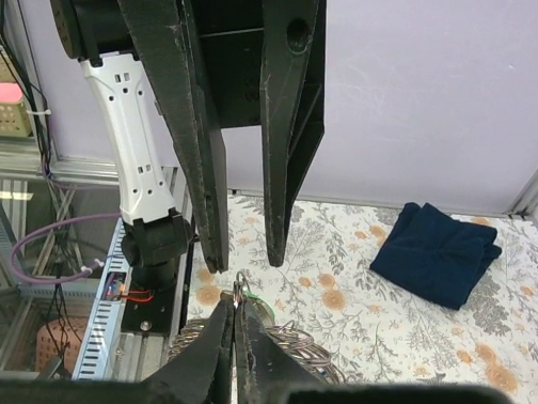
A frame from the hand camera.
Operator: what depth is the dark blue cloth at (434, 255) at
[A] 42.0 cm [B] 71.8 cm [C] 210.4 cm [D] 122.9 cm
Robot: B
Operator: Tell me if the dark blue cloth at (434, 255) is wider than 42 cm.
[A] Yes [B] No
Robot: B
